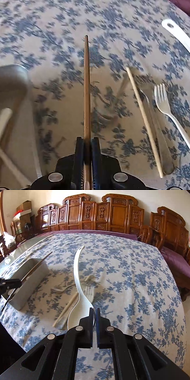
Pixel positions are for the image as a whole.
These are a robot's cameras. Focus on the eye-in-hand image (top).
depth from camera for the metal tray @ (19,76)
Measure in mm. Leave out the unit.
238

Estimate the true distance between the metal tray @ (19,76) and point (96,125). Measure in mm. Leave out the unit.
130

Camera distance of point (96,125) in mm? Leave out the unit.
242

